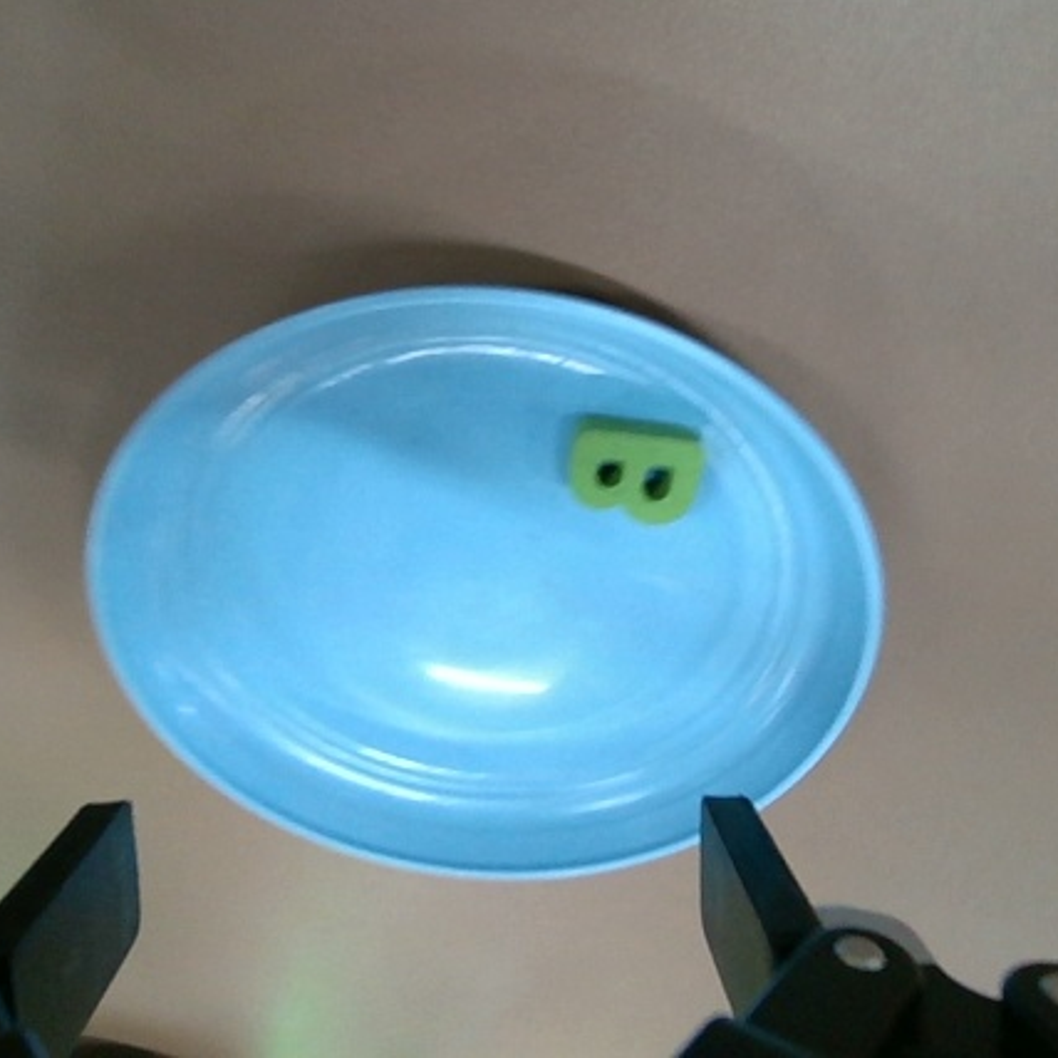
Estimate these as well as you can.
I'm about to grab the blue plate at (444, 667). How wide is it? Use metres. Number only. 0.192
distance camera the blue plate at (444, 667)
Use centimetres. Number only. 27.7
